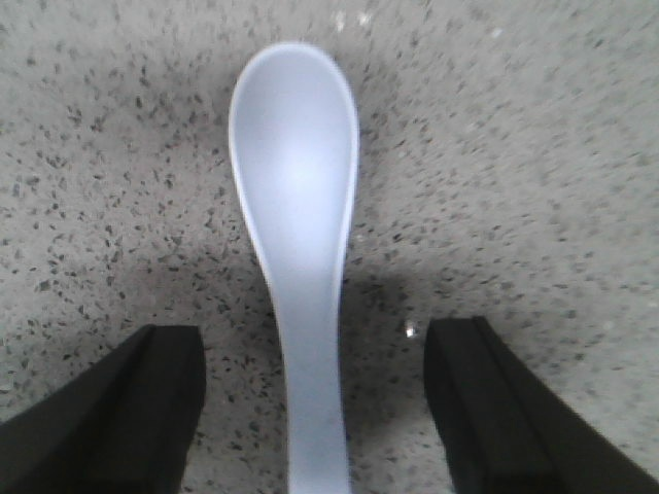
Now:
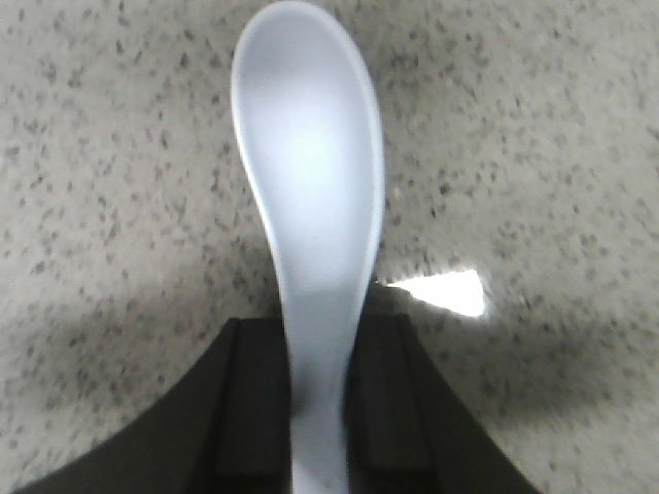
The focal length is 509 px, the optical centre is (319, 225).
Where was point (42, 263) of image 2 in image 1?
[47, 282]
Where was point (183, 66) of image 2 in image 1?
[191, 122]
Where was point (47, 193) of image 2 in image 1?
[60, 220]
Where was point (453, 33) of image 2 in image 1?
[404, 116]
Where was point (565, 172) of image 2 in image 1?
[489, 230]
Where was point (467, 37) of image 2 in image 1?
[415, 120]
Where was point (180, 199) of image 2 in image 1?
[178, 231]
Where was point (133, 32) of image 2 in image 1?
[151, 91]
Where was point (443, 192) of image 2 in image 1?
[395, 241]
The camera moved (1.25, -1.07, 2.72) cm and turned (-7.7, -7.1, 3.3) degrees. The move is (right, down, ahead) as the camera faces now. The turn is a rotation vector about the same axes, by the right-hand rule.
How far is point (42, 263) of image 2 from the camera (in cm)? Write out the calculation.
Same point in image 1: (47, 282)
Lens distortion: small
Without the rotation = (47, 282) rotated by (7.7, 7.1, -3.3) degrees = (127, 225)
Parallax in x = 127 − 42 = 85 px
Pixels from centre = 127 − 319 = -192 px
Depth = (focal length × move right − pixels from centre × move ahead) ÷ parallax = (509 × 1.25 − (-192) × 2.72) ÷ 85 = (636.25 − (-522.24)) ÷ 85 = 1158.49 ÷ 85 = 13.6 cm
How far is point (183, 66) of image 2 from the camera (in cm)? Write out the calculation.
Same point in image 1: (191, 122)
Lens distortion: small
Without the rotation = (191, 122) rotated by (7.7, 7.1, -3.3) degrees = (245, 58)
Parallax in x = 245 − 183 = 62 px
Pixels from centre = 245 − 319 = -74 px
Depth = (focal length × move right − pixels from centre × move ahead) ÷ parallax = (509 × 1.25 − (-74) × 2.72) ÷ 62 = (636.25 − (-201.28)) ÷ 62 = 837.53 ÷ 62 = 13.5 cm
